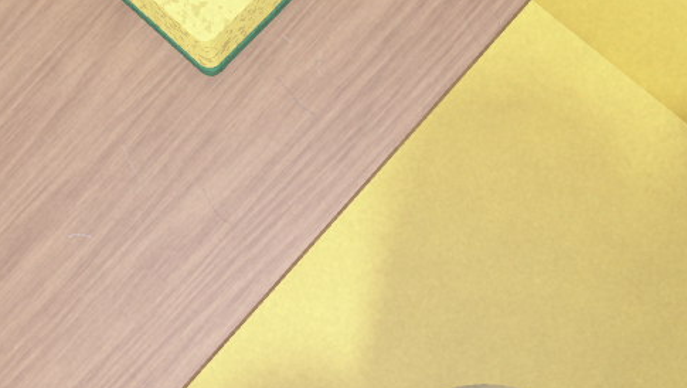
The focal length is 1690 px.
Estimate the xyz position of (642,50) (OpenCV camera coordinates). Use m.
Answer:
(0.098, -0.047, 0.565)

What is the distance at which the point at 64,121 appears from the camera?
41.2 cm

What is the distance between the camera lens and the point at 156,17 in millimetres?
404

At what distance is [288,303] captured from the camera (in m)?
0.570

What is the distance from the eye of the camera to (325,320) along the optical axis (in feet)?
1.867

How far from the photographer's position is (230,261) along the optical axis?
40.5 cm

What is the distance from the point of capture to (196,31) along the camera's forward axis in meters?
0.388

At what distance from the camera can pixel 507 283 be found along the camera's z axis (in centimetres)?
57.4

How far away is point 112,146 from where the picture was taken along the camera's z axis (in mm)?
411

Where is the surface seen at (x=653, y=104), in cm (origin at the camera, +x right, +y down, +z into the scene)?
(10.7, -3.1, 59.0)

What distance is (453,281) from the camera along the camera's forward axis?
57.3cm

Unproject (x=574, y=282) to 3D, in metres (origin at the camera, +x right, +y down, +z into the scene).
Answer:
(0.078, 0.030, 0.574)
